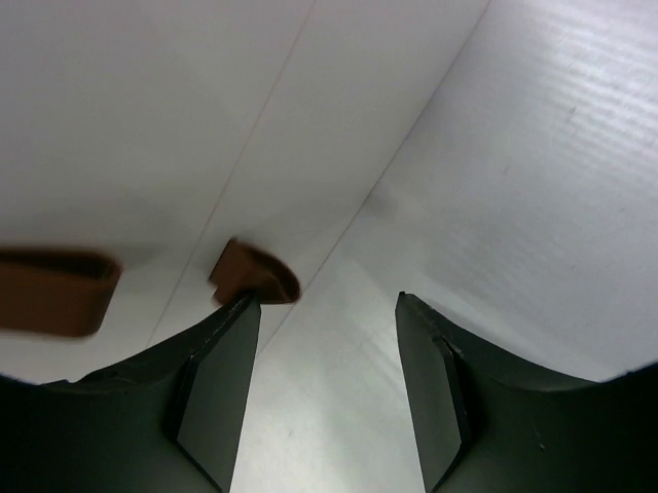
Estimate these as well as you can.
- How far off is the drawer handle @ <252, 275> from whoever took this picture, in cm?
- 13.4 cm
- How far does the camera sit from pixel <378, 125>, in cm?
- 14.3 cm
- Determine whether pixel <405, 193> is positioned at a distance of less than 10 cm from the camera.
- no
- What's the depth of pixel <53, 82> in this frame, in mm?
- 72 mm
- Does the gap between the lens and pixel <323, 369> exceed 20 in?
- no
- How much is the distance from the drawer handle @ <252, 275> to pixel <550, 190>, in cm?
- 10.5 cm
